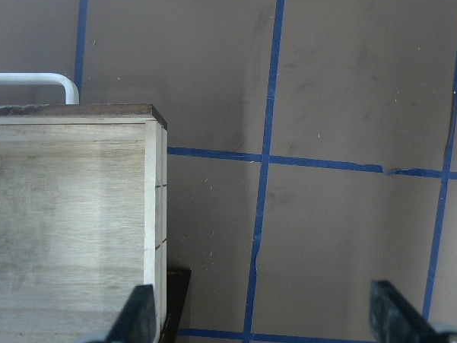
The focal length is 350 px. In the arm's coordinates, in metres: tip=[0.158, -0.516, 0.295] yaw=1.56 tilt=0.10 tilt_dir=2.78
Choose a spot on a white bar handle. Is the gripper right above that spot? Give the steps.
White bar handle: pixel (72, 90)
Where the gripper would land: (237, 203)
Gap right in the picture: about -0.149 m
Gap up in the picture: about 0.122 m
Picture right, in the arm's axes = (cos(yaw), sin(yaw)) = (cos(1.56), sin(1.56)) = (0.011, 1.000)
Picture up, in the arm's axes = (-sin(yaw), cos(yaw)) = (-1.000, 0.011)
Move = gap right * picture right + gap up * picture up = -0.149 * (0.011, 1.000) + 0.122 * (-1.000, 0.011) = (-0.124, -0.148) m
Goal = tip + move = (0.158, -0.516) + (-0.124, -0.148) = (0.034, -0.664) m
Distance to move = sqrt((-0.124)^2 + (-0.148)^2) = 0.193 m
Lined up (within 0.02 m)? 0.193 >= 0.02, so no
